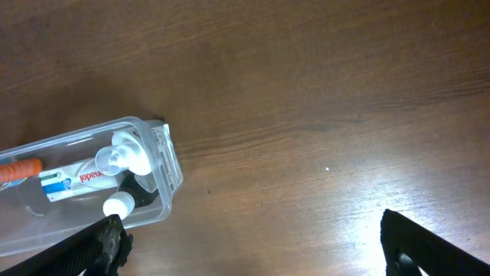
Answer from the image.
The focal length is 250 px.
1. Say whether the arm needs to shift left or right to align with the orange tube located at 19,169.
left
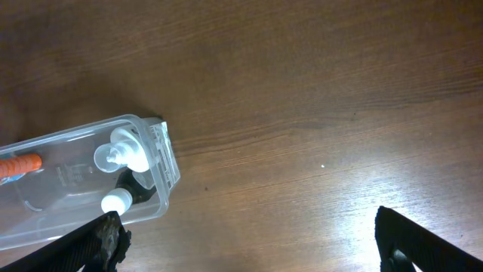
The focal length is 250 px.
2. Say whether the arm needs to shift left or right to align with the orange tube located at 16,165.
left
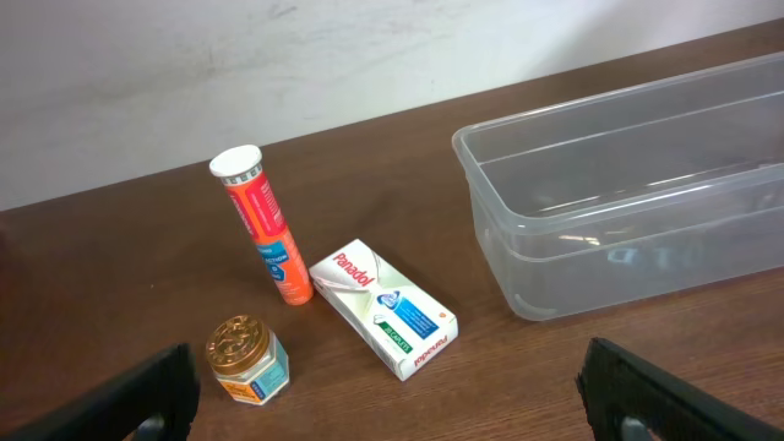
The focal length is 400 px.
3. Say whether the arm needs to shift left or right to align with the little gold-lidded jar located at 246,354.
left
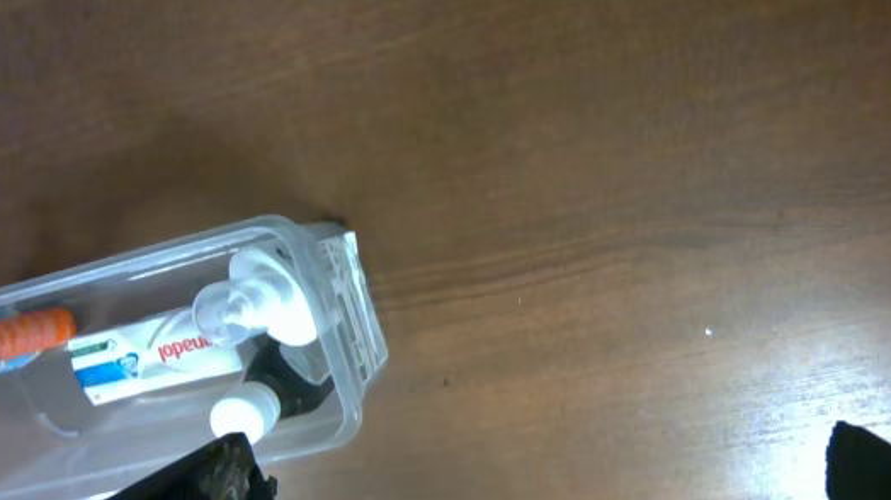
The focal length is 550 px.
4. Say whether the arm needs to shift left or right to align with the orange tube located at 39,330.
left
